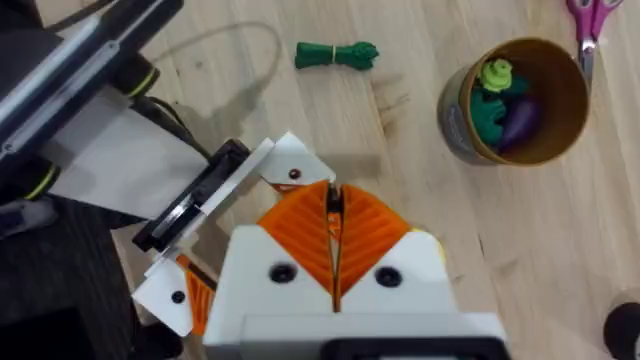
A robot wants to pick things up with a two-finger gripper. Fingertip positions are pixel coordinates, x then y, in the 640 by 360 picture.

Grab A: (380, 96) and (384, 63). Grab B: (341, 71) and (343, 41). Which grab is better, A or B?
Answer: B

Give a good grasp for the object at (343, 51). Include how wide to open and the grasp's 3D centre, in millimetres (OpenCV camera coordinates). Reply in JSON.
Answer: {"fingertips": [[335, 41], [335, 72]], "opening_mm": 38, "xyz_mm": [13, -147, 455]}

